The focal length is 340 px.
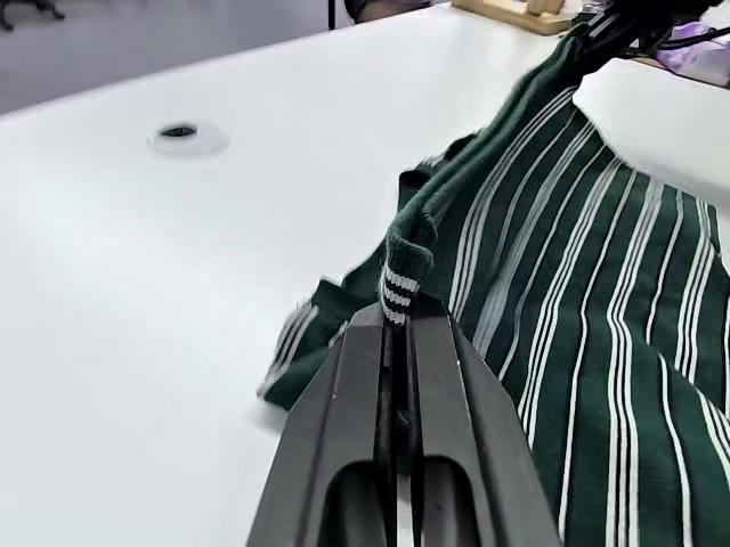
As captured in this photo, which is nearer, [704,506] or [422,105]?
[704,506]

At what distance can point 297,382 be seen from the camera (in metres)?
0.147

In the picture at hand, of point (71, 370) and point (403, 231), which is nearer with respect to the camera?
point (403, 231)

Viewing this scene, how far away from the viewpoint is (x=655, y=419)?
15.3cm

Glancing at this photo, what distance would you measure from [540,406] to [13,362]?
0.255 m

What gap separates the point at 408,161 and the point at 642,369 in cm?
24.6

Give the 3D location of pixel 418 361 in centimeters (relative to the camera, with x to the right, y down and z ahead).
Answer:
(0.8, 1.3, 6.7)

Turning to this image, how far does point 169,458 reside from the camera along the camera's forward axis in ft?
0.502

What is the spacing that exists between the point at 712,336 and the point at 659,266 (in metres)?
0.056

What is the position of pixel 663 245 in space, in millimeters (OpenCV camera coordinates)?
(206, -34, 248)

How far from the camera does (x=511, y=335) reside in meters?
0.183

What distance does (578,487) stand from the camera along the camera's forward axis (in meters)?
0.128

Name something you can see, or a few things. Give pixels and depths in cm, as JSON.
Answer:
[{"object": "T-shirt", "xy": [593, 296], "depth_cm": 21.1}]

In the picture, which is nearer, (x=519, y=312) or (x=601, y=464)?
(x=601, y=464)

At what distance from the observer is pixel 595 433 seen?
145 mm

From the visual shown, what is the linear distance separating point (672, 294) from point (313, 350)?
23.0 centimetres

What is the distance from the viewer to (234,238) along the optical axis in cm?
24.8

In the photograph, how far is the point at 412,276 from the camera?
79 mm
